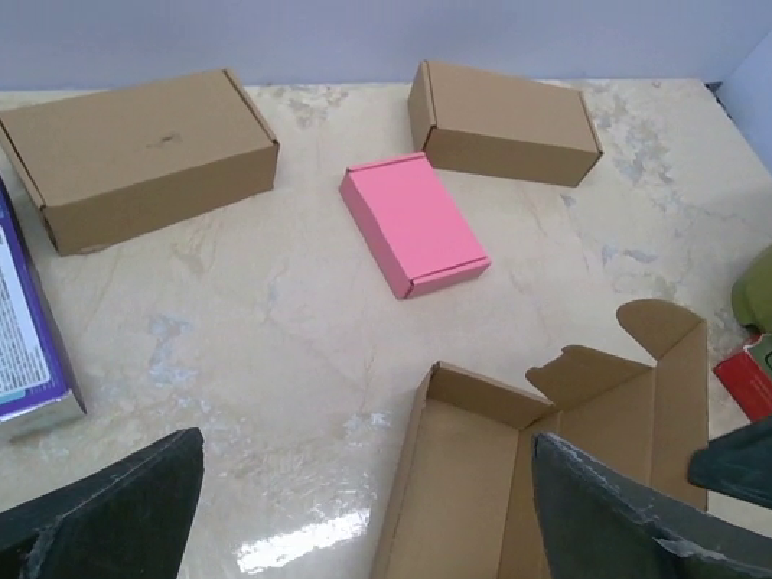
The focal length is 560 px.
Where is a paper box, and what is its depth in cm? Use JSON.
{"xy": [423, 244], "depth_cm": 47.7}
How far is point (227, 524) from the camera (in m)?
0.363
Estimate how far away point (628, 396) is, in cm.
33.8
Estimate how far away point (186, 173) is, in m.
0.418
